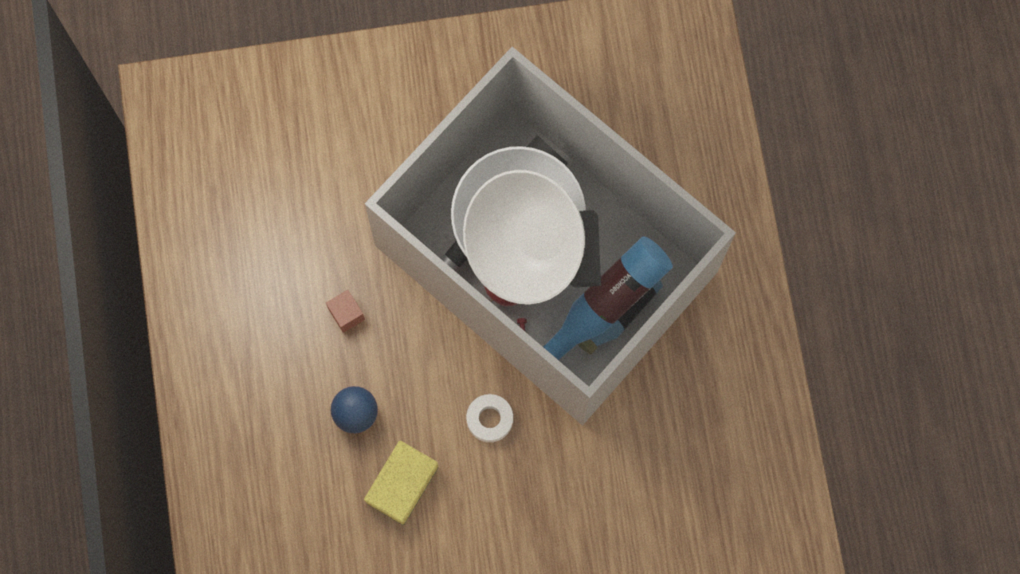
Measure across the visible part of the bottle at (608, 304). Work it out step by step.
True span: about 5.8 cm
Opposite edges: (591, 286), (620, 317)
Span in pixels = sqrt((620 - 591)^2 + (317 - 286)^2) = 42 px
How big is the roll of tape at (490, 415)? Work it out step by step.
True span: about 6.7 cm
Opposite edges: (490, 395), (490, 442)
Span in pixels = 442 - 395 = 47 px
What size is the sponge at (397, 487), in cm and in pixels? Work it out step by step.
True span: about 9.8 cm
Opposite edges: (383, 512), (419, 452)
Span in pixels = sqrt((419 - 383)^2 + (512 - 452)^2) = 70 px
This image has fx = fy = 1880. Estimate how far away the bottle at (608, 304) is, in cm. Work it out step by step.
Distance from the camera = focal length * true span / span in pixels = 1880 * 5.8 / 42 = 259.6 cm
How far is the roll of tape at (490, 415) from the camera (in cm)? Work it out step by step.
Distance from the camera = focal length * true span / span in pixels = 1880 * 6.7 / 47 = 268.0 cm
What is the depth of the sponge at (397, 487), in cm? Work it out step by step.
Distance from the camera = focal length * true span / span in pixels = 1880 * 9.8 / 70 = 263.2 cm
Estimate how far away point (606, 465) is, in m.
2.67
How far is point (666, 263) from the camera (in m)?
2.58
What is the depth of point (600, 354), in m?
2.70
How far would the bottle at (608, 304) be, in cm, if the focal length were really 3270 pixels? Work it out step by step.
Distance from the camera = focal length * true span / span in pixels = 3270 * 5.8 / 42 = 451.6 cm
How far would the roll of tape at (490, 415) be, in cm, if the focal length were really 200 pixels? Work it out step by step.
Distance from the camera = focal length * true span / span in pixels = 200 * 6.7 / 47 = 28.5 cm
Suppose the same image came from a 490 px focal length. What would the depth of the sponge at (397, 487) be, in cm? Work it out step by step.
Distance from the camera = focal length * true span / span in pixels = 490 * 9.8 / 70 = 68.6 cm
